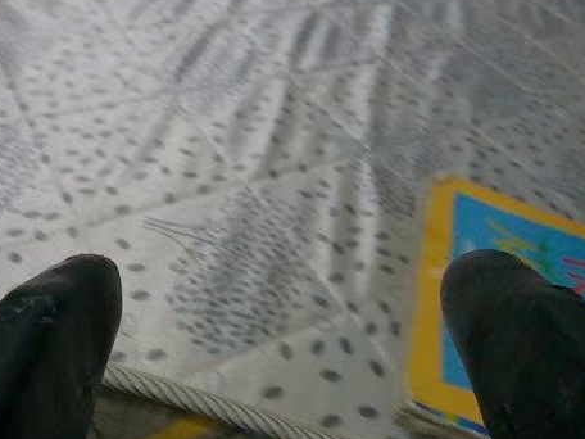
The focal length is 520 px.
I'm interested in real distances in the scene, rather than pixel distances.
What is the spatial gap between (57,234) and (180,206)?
0.07m

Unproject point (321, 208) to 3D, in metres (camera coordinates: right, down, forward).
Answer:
(0.016, -0.006, 0.316)

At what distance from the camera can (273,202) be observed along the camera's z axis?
31.2cm

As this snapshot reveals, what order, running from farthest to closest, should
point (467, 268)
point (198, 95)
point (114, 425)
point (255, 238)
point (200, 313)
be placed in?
1. point (198, 95)
2. point (255, 238)
3. point (200, 313)
4. point (114, 425)
5. point (467, 268)

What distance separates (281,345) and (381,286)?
6.9 centimetres

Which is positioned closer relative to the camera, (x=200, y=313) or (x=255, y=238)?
(x=200, y=313)

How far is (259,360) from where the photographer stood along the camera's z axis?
0.24 m

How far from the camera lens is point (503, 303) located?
8.3 cm

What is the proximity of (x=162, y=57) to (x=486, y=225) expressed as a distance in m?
0.27

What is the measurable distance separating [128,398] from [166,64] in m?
0.27

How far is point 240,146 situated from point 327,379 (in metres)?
0.17

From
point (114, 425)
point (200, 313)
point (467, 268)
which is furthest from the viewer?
point (200, 313)

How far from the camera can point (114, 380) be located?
217 mm

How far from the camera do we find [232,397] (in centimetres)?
22.2

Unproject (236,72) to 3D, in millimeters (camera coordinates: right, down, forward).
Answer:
(-44, -113, 409)

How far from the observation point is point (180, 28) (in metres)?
0.44

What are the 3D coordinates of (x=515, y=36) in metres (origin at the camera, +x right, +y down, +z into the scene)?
(0.224, -0.185, 0.561)

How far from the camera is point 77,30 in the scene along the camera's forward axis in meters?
0.41

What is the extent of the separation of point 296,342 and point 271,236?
2.66 inches

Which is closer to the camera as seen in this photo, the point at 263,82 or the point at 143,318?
the point at 143,318

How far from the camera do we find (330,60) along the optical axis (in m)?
0.45

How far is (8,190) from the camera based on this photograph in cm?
28.0

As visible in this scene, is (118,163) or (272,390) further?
(118,163)
